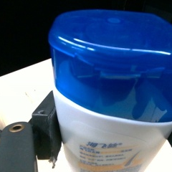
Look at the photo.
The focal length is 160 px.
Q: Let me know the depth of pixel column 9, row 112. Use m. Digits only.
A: 0.386
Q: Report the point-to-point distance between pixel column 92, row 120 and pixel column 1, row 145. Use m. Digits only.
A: 0.034
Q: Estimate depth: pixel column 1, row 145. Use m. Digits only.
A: 0.058
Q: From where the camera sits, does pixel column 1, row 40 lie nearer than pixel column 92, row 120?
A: No.
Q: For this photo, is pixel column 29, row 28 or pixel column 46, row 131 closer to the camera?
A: pixel column 46, row 131
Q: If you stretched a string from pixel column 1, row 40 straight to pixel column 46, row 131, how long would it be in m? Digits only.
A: 0.786
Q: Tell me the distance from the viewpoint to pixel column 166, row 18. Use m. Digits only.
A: 1.081
